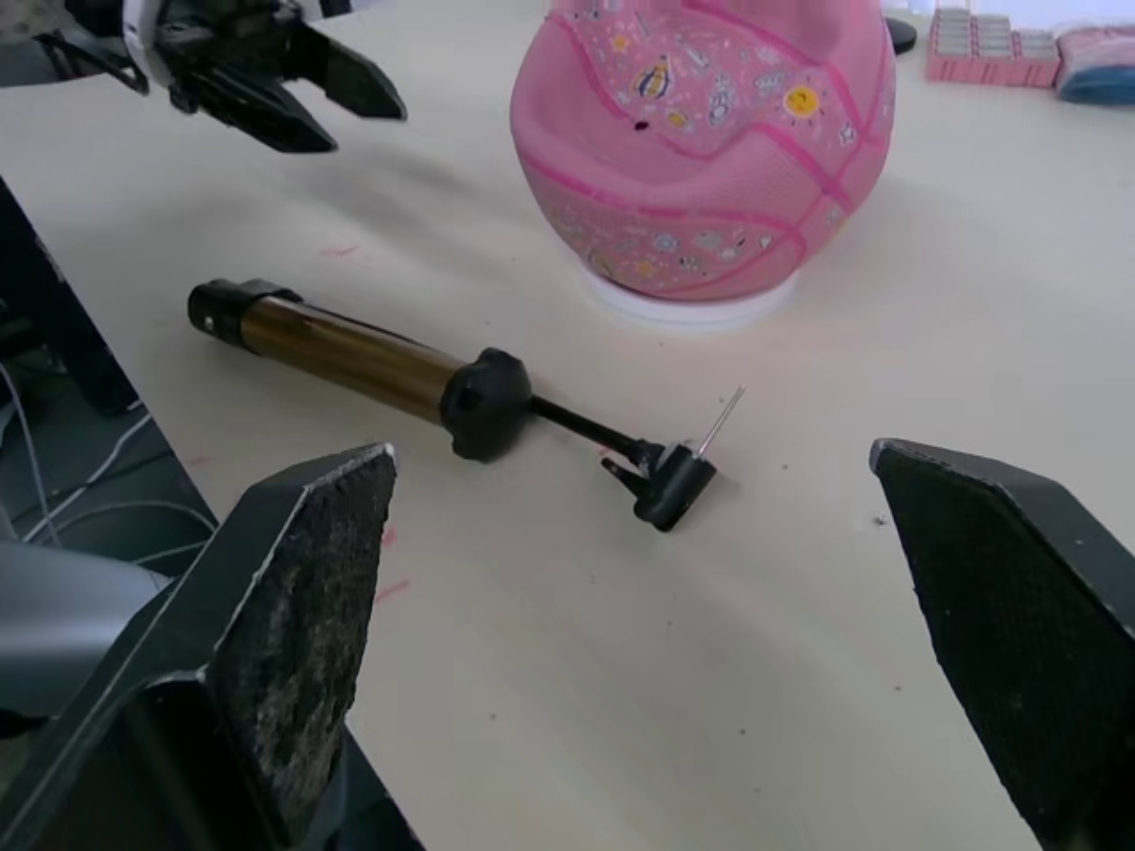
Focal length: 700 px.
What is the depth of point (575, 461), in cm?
27.7
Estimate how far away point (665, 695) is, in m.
0.206
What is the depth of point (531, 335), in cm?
34.0
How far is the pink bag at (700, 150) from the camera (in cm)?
29.2
